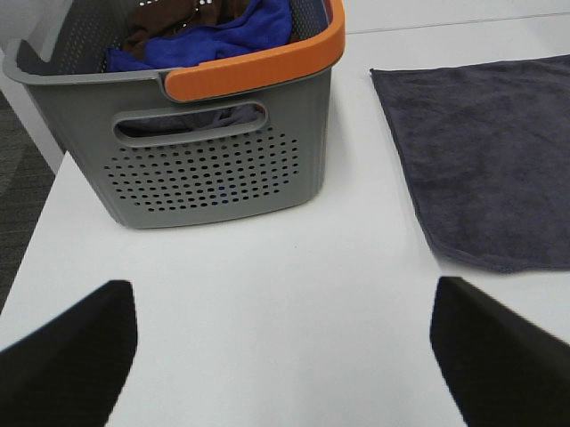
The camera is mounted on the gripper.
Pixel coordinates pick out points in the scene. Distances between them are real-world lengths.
Input: Give me the direct distance from pixel (566,353) to pixel (205,345). Reply in plain English.
Output: The direct distance between pixel (566,353) and pixel (205,345) works out to 0.329 metres.
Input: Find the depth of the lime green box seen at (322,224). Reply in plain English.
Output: I can't find the lime green box in this picture.
Input: Point to a blue cloth.
Output: (227,36)
